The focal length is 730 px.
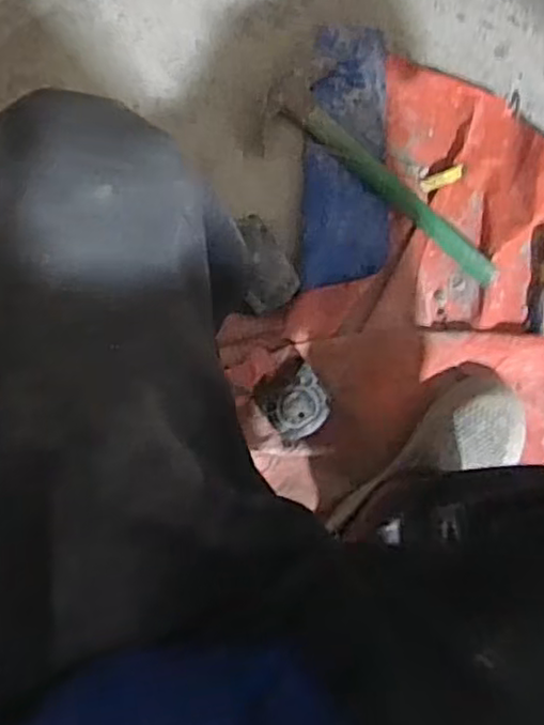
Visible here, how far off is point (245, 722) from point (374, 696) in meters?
0.08

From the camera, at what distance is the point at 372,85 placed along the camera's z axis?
779 mm

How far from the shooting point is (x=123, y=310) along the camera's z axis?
32.8 centimetres

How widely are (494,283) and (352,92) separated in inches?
10.62

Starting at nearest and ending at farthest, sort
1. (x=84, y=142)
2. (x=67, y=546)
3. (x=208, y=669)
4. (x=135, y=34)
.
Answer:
(x=84, y=142) → (x=67, y=546) → (x=208, y=669) → (x=135, y=34)

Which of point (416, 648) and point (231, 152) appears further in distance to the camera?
point (231, 152)

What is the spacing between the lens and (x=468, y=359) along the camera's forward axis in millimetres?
812

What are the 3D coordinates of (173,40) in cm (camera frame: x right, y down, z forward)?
(-10.8, -35.6, 76.9)

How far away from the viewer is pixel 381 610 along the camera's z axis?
0.48 metres

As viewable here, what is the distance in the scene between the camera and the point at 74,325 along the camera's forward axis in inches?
12.87

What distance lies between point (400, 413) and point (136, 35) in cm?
50.1

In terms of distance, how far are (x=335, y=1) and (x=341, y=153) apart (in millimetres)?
177

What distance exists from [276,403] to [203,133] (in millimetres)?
303

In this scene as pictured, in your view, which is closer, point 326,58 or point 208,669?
point 208,669

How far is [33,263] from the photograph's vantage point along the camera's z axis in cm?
31.8

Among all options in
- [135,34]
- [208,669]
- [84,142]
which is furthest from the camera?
[135,34]

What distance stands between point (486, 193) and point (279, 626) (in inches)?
21.57

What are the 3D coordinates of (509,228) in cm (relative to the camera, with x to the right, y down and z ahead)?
(27.3, -15.5, 81.0)

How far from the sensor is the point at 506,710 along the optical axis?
17.39 inches

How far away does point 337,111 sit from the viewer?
777mm

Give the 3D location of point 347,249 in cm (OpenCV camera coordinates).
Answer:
(8.4, -12.6, 78.9)

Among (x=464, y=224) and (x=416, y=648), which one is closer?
(x=416, y=648)

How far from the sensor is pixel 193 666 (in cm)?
44.7
